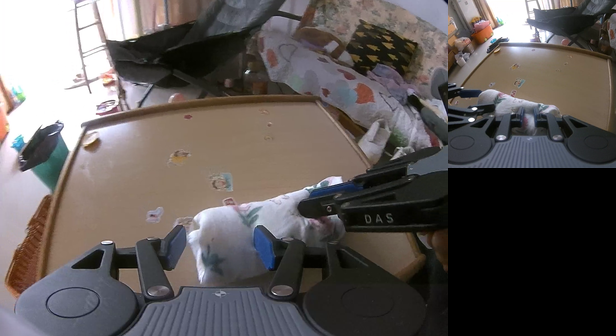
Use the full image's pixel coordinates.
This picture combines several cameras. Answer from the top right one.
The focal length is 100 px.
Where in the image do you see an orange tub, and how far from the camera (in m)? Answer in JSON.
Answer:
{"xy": [483, 34], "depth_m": 1.737}

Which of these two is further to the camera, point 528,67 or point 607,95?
point 528,67

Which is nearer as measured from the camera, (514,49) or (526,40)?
(514,49)

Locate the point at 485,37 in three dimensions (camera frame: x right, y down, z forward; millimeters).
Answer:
(-1051, -1061, 1828)

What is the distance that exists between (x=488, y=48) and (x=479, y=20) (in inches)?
75.61

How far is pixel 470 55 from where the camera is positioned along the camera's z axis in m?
1.64

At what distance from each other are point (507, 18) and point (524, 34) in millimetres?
1579

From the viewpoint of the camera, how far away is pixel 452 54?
138.3 cm

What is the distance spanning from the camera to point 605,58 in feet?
0.76

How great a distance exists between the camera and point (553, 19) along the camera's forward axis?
544mm

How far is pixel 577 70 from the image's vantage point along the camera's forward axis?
0.23m

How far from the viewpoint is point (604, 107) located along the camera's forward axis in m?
0.16

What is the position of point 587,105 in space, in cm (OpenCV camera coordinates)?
(11.7, 4.3, 17.3)

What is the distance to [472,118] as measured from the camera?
10.7 centimetres

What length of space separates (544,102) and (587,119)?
9.8 centimetres

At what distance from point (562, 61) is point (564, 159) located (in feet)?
0.86

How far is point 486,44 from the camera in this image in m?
1.76
